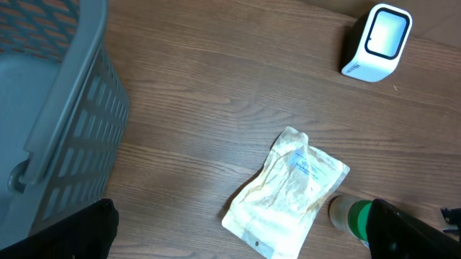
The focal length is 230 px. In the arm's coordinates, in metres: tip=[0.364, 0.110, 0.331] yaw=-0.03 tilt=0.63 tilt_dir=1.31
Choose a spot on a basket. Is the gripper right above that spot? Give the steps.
Basket: pixel (65, 101)
Going straight down, the gripper lands at: (199, 177)
Offset right in the image ≈ -0.102 m
Offset up in the image ≈ 0.062 m
Image right, in the arm's axes = (cos(yaw), sin(yaw)) = (cos(-0.03), sin(-0.03)) = (1.000, -0.030)
Image up, in the arm's axes = (-sin(yaw), cos(yaw)) = (0.030, 1.000)
Move = offset right × image right + offset up × image up = -0.102 × (1.000, -0.030) + 0.062 × (0.030, 1.000) = (-0.100, 0.065) m
New position = tip + move = (0.364, 0.110) + (-0.100, 0.065) = (0.264, 0.175) m
Distance to move = √((-0.100)² + 0.065²) = 0.119 m
Lined up (within 0.02 m)? 0.119 ≥ 0.02, so no
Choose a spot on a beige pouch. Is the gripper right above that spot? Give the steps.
Beige pouch: pixel (269, 218)
Going straight down, the gripper lands at: (199, 177)
Offset right in the image ≈ 0.123 m
Offset up in the image ≈ -0.068 m
Image right, in the arm's axes = (cos(yaw), sin(yaw)) = (cos(-0.03), sin(-0.03)) = (1.000, -0.030)
Image up, in the arm's axes = (-sin(yaw), cos(yaw)) = (0.030, 1.000)
Move = offset right × image right + offset up × image up = 0.123 × (1.000, -0.030) + (-0.068) × (0.030, 1.000) = (0.121, -0.072) m
New position = tip + move = (0.364, 0.110) + (0.121, -0.072) = (0.485, 0.038) m
Distance to move = √(0.121² + (-0.072)²) = 0.141 m
Lined up (within 0.02 m)? 0.141 ≥ 0.02, so no
